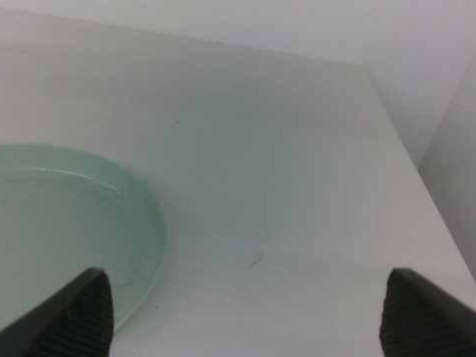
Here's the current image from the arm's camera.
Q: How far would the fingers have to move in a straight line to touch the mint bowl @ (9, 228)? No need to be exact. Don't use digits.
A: Twenty-three centimetres
